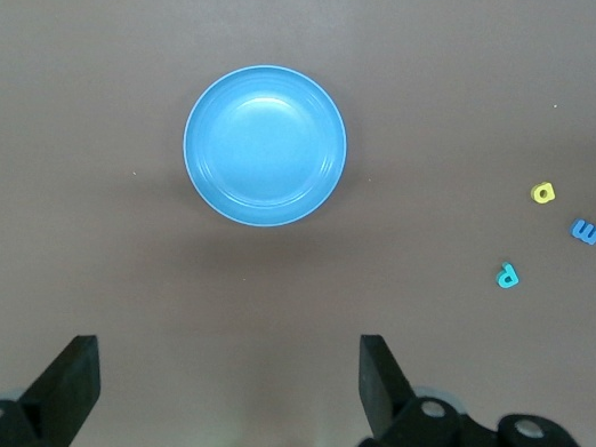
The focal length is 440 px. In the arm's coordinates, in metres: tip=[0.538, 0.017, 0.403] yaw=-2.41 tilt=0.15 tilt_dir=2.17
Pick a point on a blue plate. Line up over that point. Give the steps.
Blue plate: at (266, 132)
Going straight down, the gripper lands at: (256, 151)
Offset right in the picture ~ 0.014 m
Offset up in the picture ~ 0.024 m
Picture right, in the arm's axes = (cos(yaw), sin(yaw)) = (cos(-2.41), sin(-2.41)) = (-0.744, -0.668)
Picture up, in the arm's axes = (-sin(yaw), cos(yaw)) = (0.668, -0.744)
Move = offset right * picture right + offset up * picture up = 0.014 * (-0.744, -0.668) + 0.024 * (0.668, -0.744) = (0.006, -0.027) m
Target = tip + move = (0.538, 0.017) + (0.006, -0.027) = (0.544, -0.010) m
Length of the move = sqrt(0.006**2 + (-0.027)**2) = 0.028 m
Already lined up (within 0.02 m)? 0.028 >= 0.02, so no
